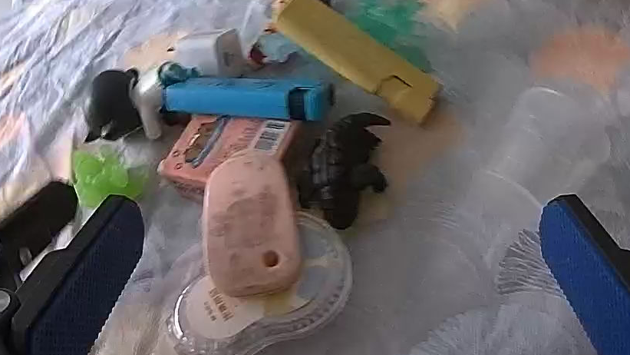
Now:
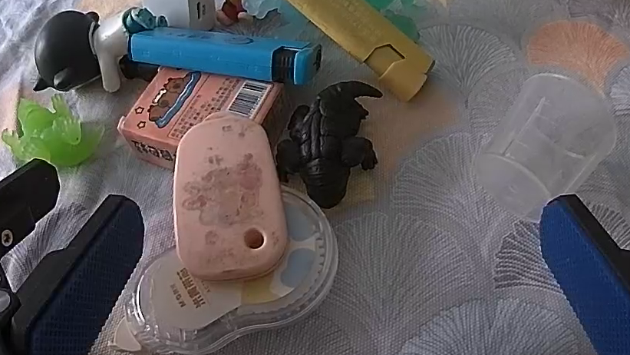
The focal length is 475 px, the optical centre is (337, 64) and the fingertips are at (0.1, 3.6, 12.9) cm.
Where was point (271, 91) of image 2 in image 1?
[290, 127]
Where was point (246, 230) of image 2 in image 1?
[265, 251]
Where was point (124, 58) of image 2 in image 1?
[162, 108]
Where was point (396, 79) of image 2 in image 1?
[405, 106]
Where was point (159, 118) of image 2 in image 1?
[194, 159]
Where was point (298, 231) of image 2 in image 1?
[314, 250]
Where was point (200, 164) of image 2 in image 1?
[226, 197]
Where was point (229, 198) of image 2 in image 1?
[249, 224]
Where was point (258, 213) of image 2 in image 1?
[275, 236]
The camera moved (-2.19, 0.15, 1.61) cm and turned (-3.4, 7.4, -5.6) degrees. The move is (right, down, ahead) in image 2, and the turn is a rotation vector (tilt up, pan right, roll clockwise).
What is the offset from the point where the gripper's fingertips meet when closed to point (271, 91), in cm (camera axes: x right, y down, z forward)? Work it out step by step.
Same point in image 1: (290, 127)
Lens distortion: small
Corrected for the turn = (290, 127) rotated by (3.4, -7.4, 5.6) degrees = (223, 92)
Disparity in x = 223 - 271 = -48 px
Pixels from centre = 223 - 337 = -114 px
Depth = (focal length · move right - pixels from centre · move ahead) / disparity = (475 · (-2.19) - (-114) · 1.61) / (-48) = (-1040.25 - (-183.54)) / (-48) = -856.71 / (-48) = 17.8 cm
Right of the camera = (x - centre x) · depth / focal length = (271 - 337) · 17.8 / 475 = -2.5 cm
Down from the camera = (y - centre y) · depth / focal length = (91 - 64) · 17.8 / 475 = 1.0 cm
Offset = (right, down, depth) - fingertips = (-2.5, 1.0, 17.8) - (0.1, 3.6, 12.9) = (-2.6, -2.6, 4.9) cm
Between the fingers? no
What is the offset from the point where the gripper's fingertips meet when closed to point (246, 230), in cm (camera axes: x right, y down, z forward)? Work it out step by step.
Same point in image 1: (265, 251)
Lens distortion: large, but it has little effect on this depth
Corrected for the turn = (265, 251) rotated by (3.4, -7.4, 5.6) degrees = (186, 213)
Disparity in x = 186 - 246 = -60 px
Pixels from centre = 186 - 337 = -151 px
Depth = (focal length · move right - pixels from centre · move ahead) / disparity = (475 · (-2.19) - (-151) · 1.61) / (-60) = (-1040.25 - (-243.11)) / (-60) = -797.14 / (-60) = 13.3 cm
Right of the camera ≈ -2.7 cm
Down from the camera ≈ 4.9 cm
Offset = (right, down, depth) - fingertips = (-2.7, 4.9, 13.3) - (0.1, 3.6, 12.9) = (-2.8, 1.3, 0.4) cm
Between the fingers? maybe
